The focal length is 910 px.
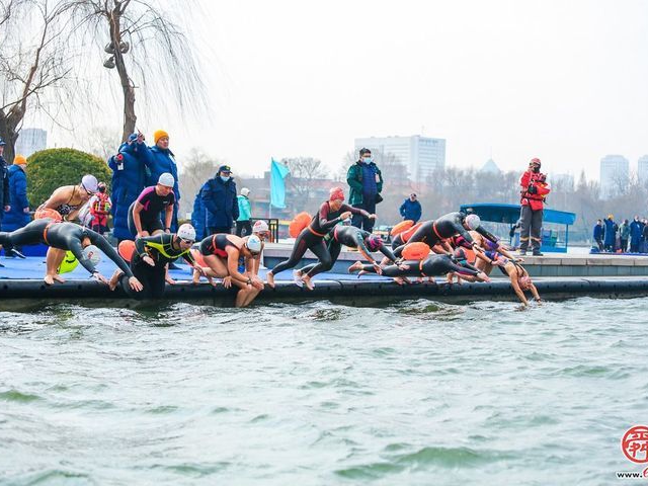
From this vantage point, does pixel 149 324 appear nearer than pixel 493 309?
Yes

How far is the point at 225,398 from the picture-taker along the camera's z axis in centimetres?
804

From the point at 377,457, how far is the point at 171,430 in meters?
1.63

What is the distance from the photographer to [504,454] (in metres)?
6.67

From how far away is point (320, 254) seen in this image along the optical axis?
1466 cm

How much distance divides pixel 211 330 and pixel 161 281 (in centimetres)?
150

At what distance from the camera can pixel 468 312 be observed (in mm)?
14912

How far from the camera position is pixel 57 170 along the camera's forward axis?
25889 mm

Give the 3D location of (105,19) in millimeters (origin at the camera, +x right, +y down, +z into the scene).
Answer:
(-5713, -5845, 23784)

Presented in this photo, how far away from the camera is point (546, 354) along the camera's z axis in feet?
36.0

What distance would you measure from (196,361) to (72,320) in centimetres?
295

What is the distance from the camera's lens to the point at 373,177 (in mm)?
18893

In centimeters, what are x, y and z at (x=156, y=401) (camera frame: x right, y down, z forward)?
(-144, 136, 780)

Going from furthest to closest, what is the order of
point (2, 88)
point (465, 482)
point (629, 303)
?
1. point (2, 88)
2. point (629, 303)
3. point (465, 482)

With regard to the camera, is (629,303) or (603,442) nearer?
(603,442)

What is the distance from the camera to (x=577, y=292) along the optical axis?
59.6 feet

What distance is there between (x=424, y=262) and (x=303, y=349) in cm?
529

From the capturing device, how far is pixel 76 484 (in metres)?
5.77

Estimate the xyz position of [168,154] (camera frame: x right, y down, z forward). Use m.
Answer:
(-2.56, -1.46, 14.94)

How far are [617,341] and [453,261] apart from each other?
3782 millimetres

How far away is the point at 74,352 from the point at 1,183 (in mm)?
5755

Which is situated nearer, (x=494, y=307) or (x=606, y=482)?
(x=606, y=482)

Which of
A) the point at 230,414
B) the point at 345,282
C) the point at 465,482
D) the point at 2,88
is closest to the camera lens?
the point at 465,482
